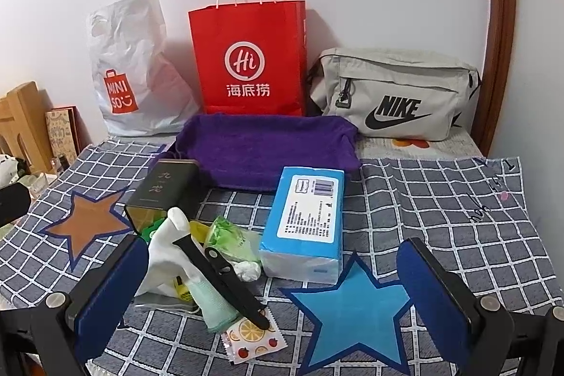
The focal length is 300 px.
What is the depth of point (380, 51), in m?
0.58
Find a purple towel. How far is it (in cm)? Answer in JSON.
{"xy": [244, 152], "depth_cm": 57.5}
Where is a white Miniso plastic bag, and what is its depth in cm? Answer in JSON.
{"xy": [142, 96], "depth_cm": 57.7}
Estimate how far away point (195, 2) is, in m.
0.65
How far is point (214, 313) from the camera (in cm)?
27.4
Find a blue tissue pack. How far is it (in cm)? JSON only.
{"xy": [300, 248], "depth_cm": 30.8}
